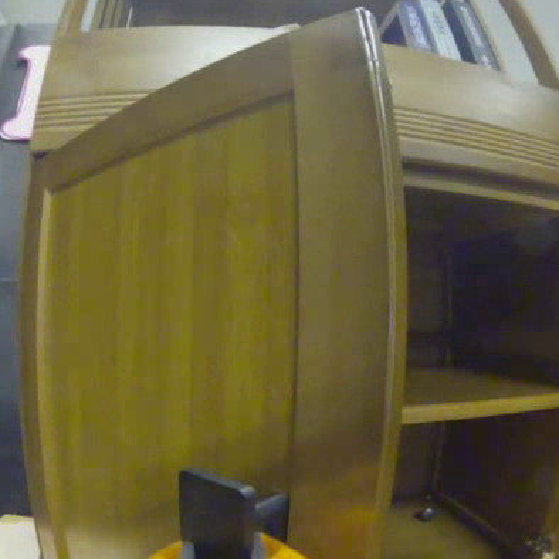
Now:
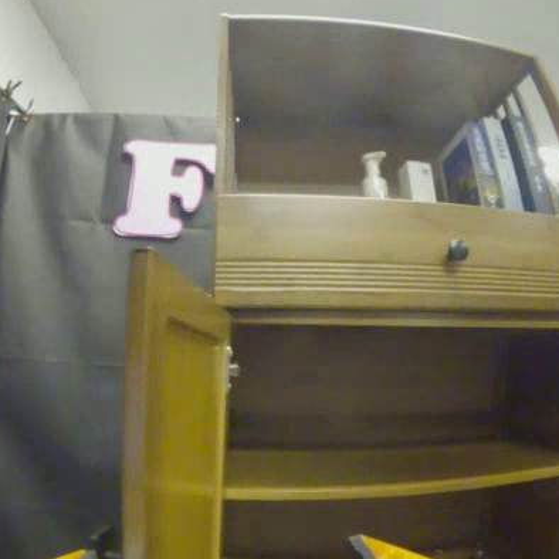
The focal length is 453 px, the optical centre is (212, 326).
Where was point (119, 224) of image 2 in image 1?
[6, 129]
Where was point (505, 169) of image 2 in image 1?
[446, 45]
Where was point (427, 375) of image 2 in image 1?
hidden
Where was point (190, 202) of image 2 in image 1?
hidden
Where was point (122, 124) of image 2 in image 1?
[23, 32]
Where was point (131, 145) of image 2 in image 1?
[28, 51]
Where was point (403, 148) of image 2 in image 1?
hidden
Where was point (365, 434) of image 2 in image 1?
hidden
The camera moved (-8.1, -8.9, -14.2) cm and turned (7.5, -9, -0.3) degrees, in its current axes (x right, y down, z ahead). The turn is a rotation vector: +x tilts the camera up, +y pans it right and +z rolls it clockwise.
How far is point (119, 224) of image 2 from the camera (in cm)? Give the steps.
Match in image 1: (6, 129)
Lens distortion: too large to triangulate
Estimated depth ≈ 113.9 cm
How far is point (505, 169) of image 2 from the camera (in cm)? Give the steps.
Match in image 1: (446, 45)
Lens distortion: too large to triangulate
Estimated depth ≈ 57.5 cm
